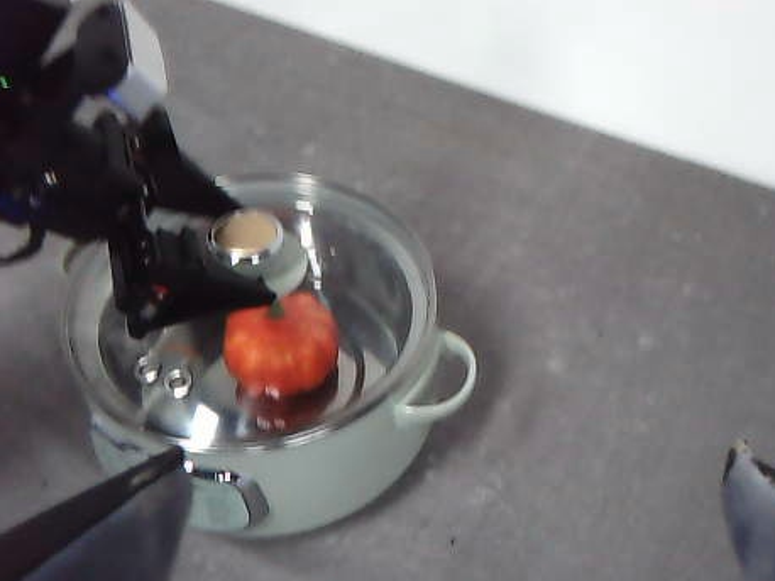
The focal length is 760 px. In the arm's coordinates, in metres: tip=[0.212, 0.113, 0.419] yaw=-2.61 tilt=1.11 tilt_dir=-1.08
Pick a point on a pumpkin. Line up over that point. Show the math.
Pumpkin: at (280, 343)
Going straight down, the gripper lands: below the image
Offset right in the image ≈ -0.093 m
Offset up in the image ≈ 0.273 m
Image right, in the arm's axes = (cos(yaw), sin(yaw)) = (cos(-2.61), sin(-2.61)) = (-0.862, -0.507)
Image up, in the arm's axes = (-sin(yaw), cos(yaw)) = (0.507, -0.862)
Move = offset right · image right + offset up · image up = -0.093 · (-0.862, -0.507) + 0.273 · (0.507, -0.862) = (0.219, -0.188) m
Goal = tip + move = (0.212, 0.113) + (0.219, -0.188) = (0.431, -0.075) m
Length of the move = √(0.219² + (-0.188)²) = 0.289 m
Lined up already (within 0.02 m)? 0.289 ≥ 0.02, so no
